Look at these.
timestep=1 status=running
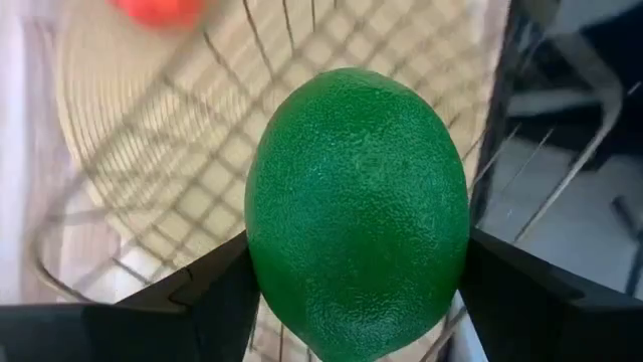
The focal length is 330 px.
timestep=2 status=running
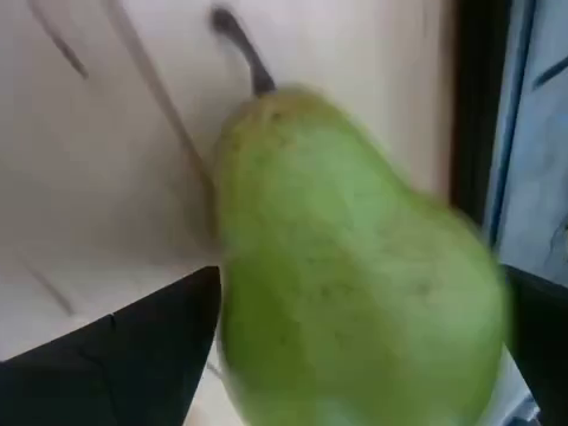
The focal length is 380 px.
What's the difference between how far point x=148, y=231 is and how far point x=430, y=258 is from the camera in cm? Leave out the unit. 2.6
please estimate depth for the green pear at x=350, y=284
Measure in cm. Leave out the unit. 7.4
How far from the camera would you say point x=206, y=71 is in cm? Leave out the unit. 8.9
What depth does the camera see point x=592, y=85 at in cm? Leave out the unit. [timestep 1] 33.7
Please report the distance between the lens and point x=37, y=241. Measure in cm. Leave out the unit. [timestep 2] 8.9
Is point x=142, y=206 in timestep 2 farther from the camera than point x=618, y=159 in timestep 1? no
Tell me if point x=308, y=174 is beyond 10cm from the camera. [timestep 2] no
